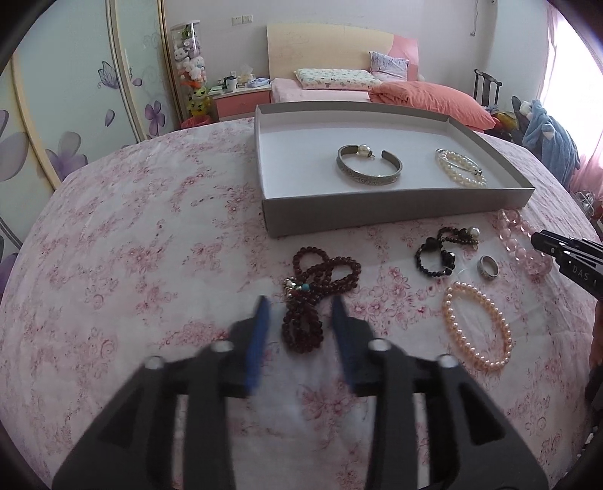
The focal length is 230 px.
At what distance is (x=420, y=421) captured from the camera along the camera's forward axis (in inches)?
3.18

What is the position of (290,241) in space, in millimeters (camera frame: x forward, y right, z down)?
(158, -7, -3)

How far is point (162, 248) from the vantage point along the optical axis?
0.154 m

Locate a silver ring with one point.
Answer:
[489,268]

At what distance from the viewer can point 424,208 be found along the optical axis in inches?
6.28

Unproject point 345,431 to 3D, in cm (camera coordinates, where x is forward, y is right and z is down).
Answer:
(8.4, 2.2, 9.0)

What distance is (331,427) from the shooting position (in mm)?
85

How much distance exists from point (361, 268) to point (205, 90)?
2.049 meters

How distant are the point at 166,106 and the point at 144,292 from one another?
1979 mm

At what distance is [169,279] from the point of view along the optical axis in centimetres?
13.8

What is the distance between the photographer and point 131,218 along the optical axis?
178 mm

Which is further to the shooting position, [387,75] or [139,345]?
[387,75]

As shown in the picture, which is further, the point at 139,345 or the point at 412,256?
the point at 412,256

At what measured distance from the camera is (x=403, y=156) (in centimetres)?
23.6

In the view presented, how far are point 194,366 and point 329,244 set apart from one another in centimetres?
11.5

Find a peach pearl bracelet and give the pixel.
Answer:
(477, 326)

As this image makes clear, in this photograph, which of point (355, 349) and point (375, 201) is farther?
point (375, 201)

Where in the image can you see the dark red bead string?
[320, 287]

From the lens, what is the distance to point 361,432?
0.083 m

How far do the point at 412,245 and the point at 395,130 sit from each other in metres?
0.217
